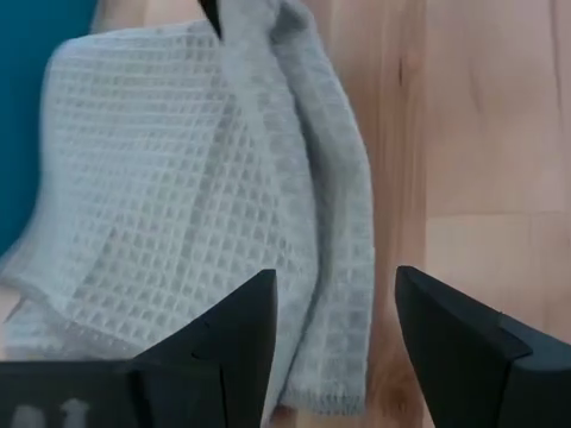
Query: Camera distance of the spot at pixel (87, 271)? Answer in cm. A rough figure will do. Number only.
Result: 18
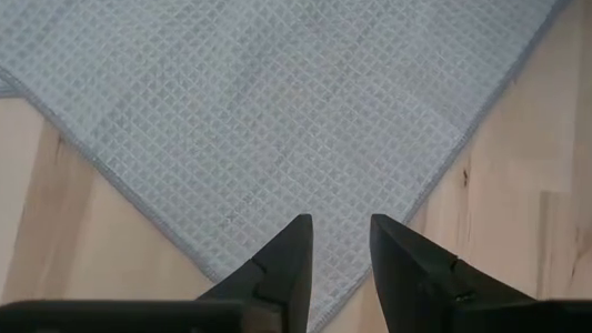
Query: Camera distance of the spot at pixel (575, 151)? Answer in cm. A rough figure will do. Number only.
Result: 24
